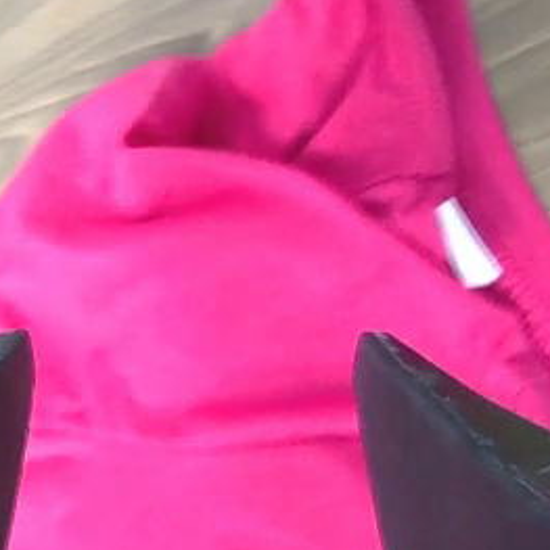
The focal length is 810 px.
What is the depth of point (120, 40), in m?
0.33
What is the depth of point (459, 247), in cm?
25.9
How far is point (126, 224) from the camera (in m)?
0.31
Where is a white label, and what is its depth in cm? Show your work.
Pixel: (465, 245)
Edges: (437, 208), (488, 284)
Span in the image = √((488 − 437)² + (284 − 208)²) = 92 px
Physical span ≈ 3.0 cm
Distance from the camera = focal length × physical span ÷ span in the image = 810 × 3.0 ÷ 92 = 26.4 cm
